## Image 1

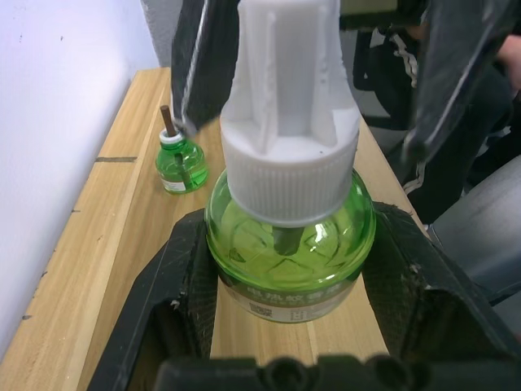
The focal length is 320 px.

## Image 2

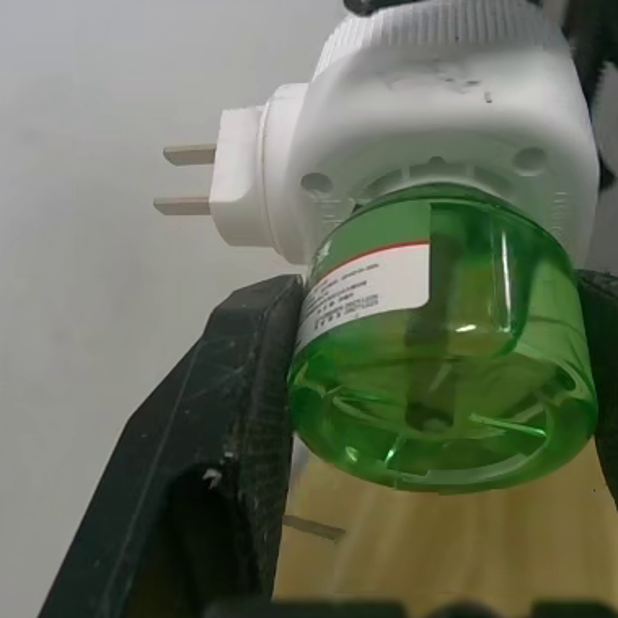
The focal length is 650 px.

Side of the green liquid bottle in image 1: left.
